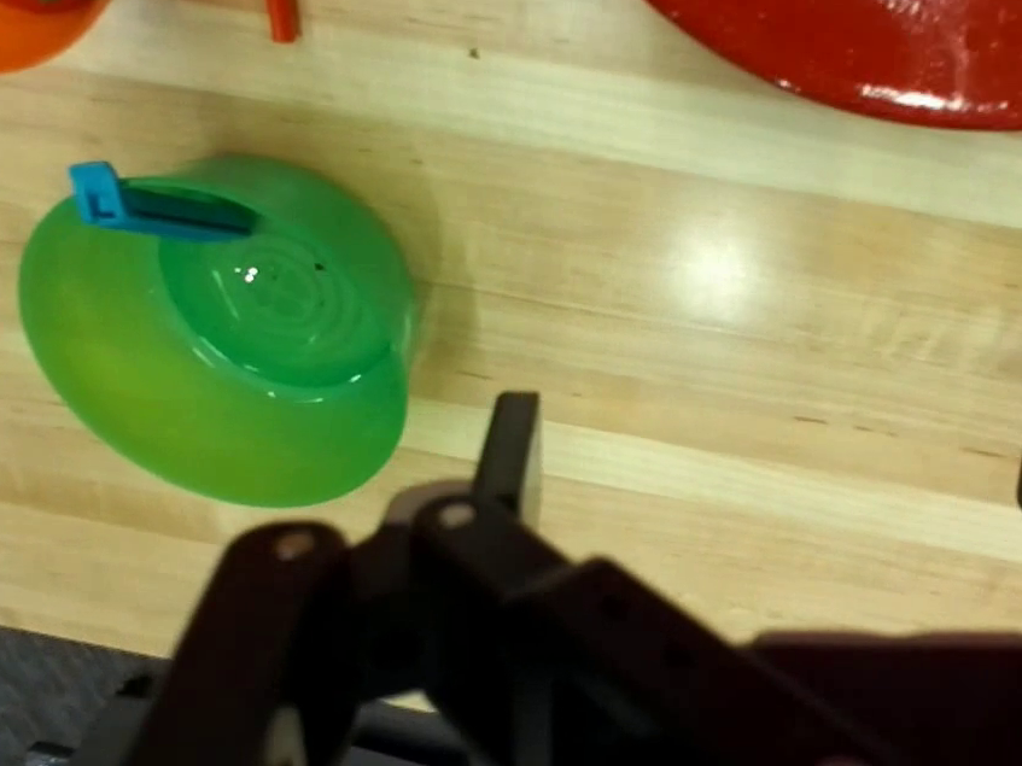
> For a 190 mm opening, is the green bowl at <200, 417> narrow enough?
Yes.
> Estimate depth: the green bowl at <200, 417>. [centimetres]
Roughly 31.5 cm.
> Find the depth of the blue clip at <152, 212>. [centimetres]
Roughly 24.5 cm.
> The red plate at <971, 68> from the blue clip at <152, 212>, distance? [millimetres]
Roughly 220 mm.
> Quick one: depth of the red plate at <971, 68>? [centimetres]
Roughly 21.7 cm.
